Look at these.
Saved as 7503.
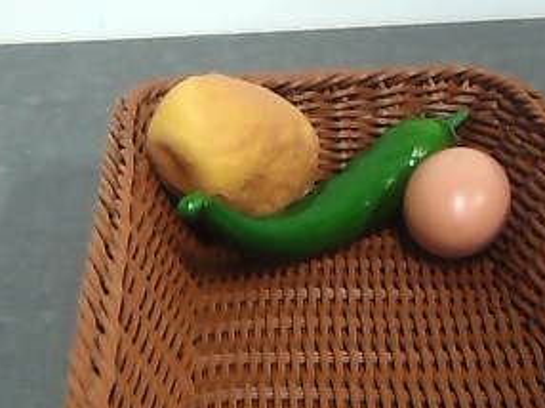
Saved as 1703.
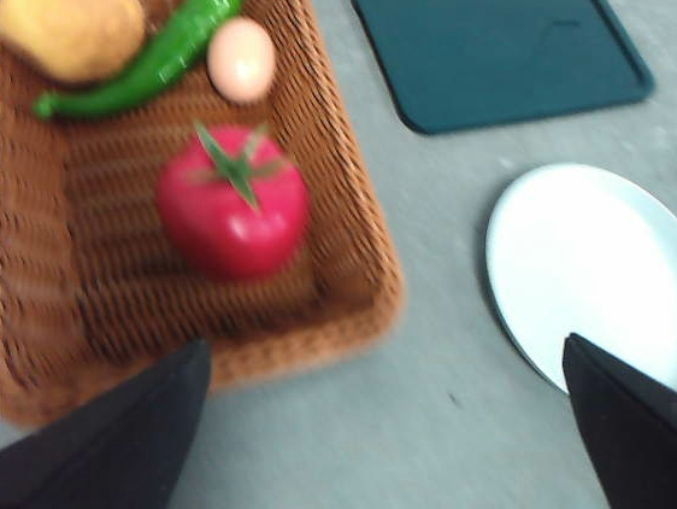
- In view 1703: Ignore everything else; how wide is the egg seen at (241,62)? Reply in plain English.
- I'd say 4.5 cm.
